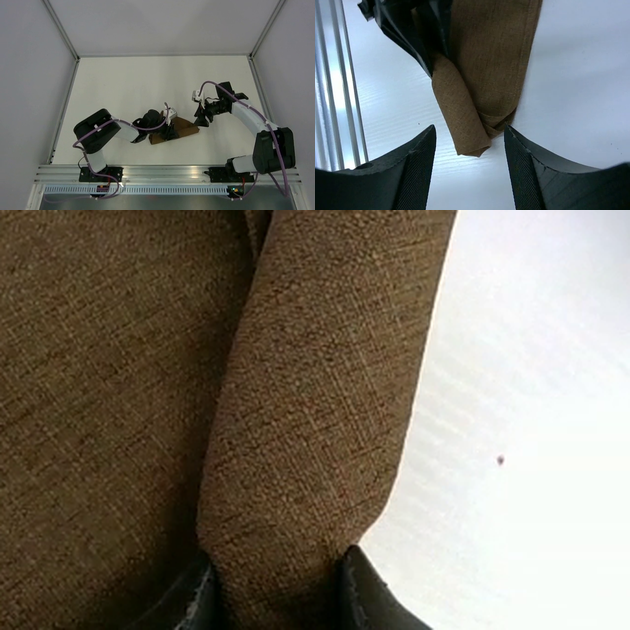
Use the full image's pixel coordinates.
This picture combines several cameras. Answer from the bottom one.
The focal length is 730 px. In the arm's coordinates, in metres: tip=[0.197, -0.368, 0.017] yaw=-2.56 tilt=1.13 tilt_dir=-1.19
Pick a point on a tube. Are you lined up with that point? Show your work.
Tube: at (346, 325)
Going straight down, the gripper lands at: (273, 564)
Offset right in the picture ≈ 0.007 m
Offset up in the picture ≈ 0.045 m
Picture right, in the arm's axes = (cos(yaw), sin(yaw)) = (cos(-2.56), sin(-2.56)) = (-0.836, -0.549)
Picture up, in the arm's axes = (-sin(yaw), cos(yaw)) = (0.549, -0.836)
Move = offset right × picture right + offset up × picture up = 0.007 × (-0.836, -0.549) + 0.045 × (0.549, -0.836) = (0.019, -0.041) m
Target = tip + move = (0.197, -0.368) + (0.019, -0.041) = (0.216, -0.409) m
Length of the move = √(0.019² + (-0.041)²) = 0.045 m
Lined up (within 0.02 m)? 0.045 ≥ 0.02, so no
